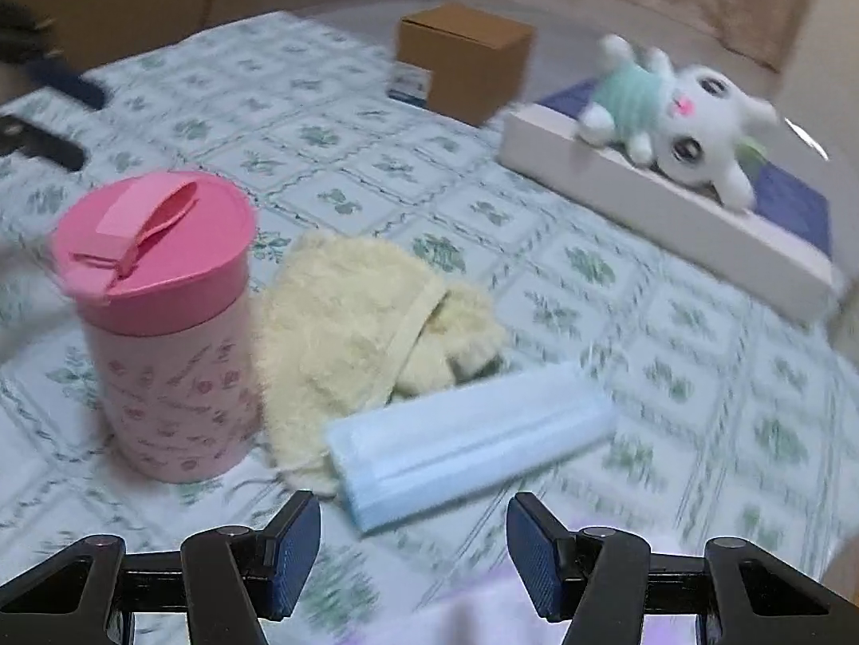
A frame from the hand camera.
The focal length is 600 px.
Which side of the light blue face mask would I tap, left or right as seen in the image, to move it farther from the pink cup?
left
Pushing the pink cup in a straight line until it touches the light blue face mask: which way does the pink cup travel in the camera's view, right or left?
right
